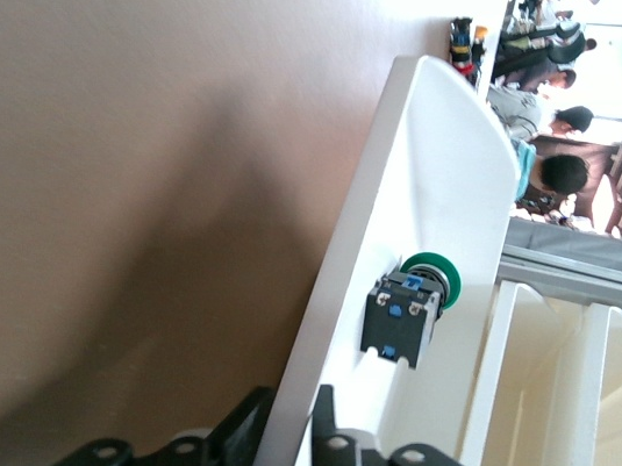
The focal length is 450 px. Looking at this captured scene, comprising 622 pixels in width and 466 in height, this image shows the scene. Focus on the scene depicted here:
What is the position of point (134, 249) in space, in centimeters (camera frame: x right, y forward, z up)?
(-7.1, 18.1, -0.7)

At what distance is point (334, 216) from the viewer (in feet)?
1.277

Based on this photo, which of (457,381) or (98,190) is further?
(457,381)

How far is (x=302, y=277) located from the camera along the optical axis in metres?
0.355

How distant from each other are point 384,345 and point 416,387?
0.100 m

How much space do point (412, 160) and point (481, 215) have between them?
7.2 centimetres

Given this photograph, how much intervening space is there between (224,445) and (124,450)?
0.96 inches

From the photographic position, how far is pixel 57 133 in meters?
0.139

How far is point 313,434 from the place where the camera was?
0.126 m

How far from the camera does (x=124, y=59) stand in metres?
0.156

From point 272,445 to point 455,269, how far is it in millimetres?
149

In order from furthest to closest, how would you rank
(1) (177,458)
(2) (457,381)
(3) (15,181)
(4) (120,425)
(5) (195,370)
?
1. (2) (457,381)
2. (5) (195,370)
3. (4) (120,425)
4. (3) (15,181)
5. (1) (177,458)

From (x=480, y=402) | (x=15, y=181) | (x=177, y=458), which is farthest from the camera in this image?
(x=480, y=402)

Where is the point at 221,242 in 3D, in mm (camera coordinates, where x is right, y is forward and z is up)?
(-47, 238, -5)

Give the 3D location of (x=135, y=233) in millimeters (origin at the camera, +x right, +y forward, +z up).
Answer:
(-69, 179, 0)

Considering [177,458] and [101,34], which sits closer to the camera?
[177,458]

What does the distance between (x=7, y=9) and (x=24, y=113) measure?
26 mm

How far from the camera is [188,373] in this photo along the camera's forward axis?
23.7 centimetres

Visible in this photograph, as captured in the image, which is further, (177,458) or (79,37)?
(79,37)

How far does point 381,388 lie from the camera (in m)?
0.268

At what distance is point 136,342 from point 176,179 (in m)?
0.072

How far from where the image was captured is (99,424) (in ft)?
0.609

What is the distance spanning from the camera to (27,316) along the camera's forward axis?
14.4 centimetres
